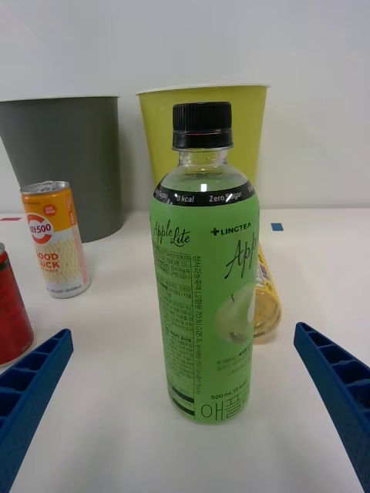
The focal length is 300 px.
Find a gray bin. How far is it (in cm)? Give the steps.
Pixel: (71, 161)
Endpoints: (14, 173), (119, 167)
Size in pixels = sqrt((119 - 14)**2 + (173 - 167)**2) = 105 px
Physical size ~ 16.7 cm
Depth = focal length * physical size / size in pixels = 300 * 16.7 / 105 = 47.7 cm
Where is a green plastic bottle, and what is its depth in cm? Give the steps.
Pixel: (206, 269)
Endpoints: (154, 262), (257, 262)
Size in pixels = 257 - 154 = 103 px
Physical size ~ 5.9 cm
Depth = focal length * physical size / size in pixels = 300 * 5.9 / 103 = 17.2 cm
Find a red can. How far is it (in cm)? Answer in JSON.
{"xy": [11, 309], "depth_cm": 26.5}
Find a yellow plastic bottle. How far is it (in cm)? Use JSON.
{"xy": [268, 300], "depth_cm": 26.3}
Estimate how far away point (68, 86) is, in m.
0.561
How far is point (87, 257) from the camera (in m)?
0.473
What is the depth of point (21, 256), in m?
0.484
